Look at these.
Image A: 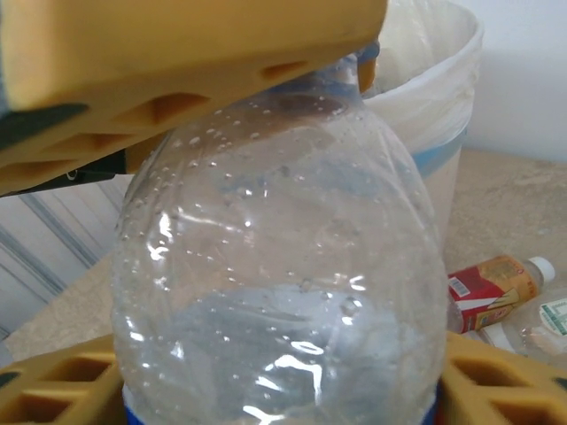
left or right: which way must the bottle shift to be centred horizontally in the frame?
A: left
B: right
A
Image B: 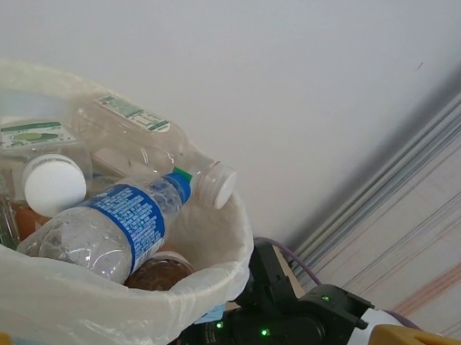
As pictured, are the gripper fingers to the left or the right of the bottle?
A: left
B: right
B
